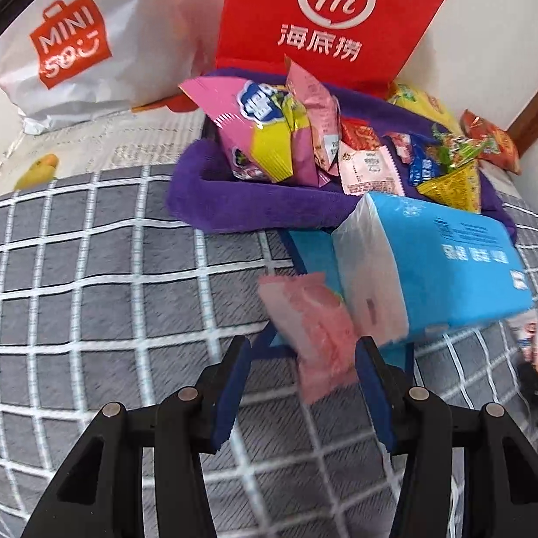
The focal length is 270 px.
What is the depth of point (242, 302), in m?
0.153
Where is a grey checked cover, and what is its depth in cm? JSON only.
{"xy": [91, 299], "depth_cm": 12.3}
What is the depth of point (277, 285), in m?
0.143
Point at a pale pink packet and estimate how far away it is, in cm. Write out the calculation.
Location: (306, 312)
Edge pixels: (292, 276), (338, 386)
Apparent size = √((338 - 292)² + (386 - 276)²) = 119 px
Physical size ≈ 6.4 cm
Depth = focal length × physical size / apparent size = 270 × 6.4 / 119 = 14.5 cm
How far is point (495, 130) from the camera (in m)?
0.418
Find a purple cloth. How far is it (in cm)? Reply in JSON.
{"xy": [204, 196], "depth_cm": 14.1}
